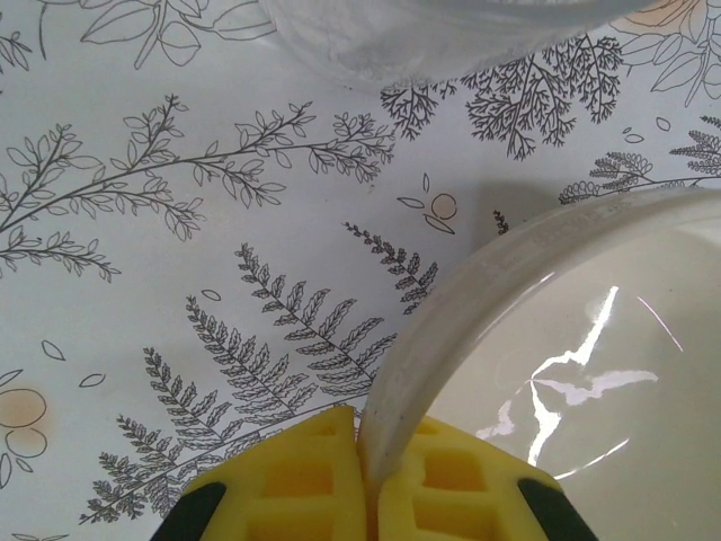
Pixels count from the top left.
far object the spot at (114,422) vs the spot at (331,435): spot at (114,422)
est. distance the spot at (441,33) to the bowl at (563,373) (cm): 10
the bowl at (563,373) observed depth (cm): 12
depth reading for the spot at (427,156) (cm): 12
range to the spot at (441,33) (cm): 12
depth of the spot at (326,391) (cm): 13
